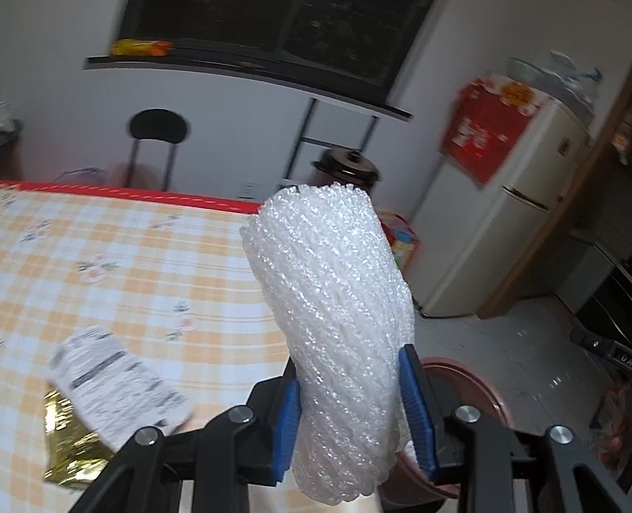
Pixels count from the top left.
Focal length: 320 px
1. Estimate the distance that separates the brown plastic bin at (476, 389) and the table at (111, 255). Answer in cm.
I'd say 67.6 cm.
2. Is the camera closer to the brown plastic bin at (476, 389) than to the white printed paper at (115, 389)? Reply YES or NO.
NO
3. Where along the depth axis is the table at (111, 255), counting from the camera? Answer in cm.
Depth: 43.4 cm.
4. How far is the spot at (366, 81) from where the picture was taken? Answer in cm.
About 149.1 cm.
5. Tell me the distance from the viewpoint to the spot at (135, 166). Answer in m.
Roughly 1.249 m.
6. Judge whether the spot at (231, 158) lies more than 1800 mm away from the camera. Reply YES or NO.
NO
